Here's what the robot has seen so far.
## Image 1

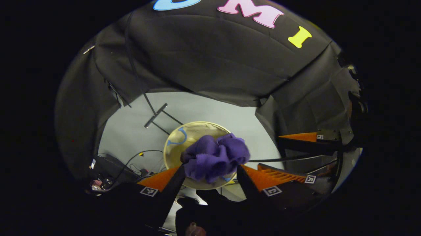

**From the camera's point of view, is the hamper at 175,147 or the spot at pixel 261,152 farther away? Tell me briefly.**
The spot at pixel 261,152, by depth.

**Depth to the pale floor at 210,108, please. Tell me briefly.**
110.8 cm.

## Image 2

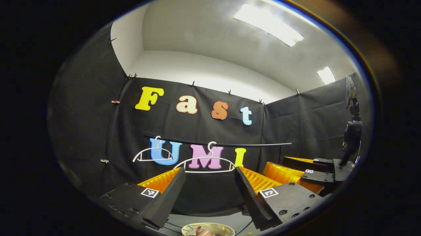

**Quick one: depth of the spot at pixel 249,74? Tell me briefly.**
About 201.7 cm from the camera.

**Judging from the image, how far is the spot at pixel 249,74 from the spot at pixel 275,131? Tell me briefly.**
Just about 162.6 cm.

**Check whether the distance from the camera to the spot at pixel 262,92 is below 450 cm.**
Yes

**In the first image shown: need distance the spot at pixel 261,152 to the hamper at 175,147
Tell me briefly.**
Around 91.5 cm.

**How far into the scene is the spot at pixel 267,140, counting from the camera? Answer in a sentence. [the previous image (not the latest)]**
The camera is 107.4 cm from the spot at pixel 267,140.

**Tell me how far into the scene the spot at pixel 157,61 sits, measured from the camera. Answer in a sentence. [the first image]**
It's 59.6 cm away.

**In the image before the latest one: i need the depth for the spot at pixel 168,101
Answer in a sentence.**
It's 105.0 cm away.

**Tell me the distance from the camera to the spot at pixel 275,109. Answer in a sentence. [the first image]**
The spot at pixel 275,109 sits about 107.0 cm away.

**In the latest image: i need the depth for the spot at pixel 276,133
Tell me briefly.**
Around 98.9 cm.

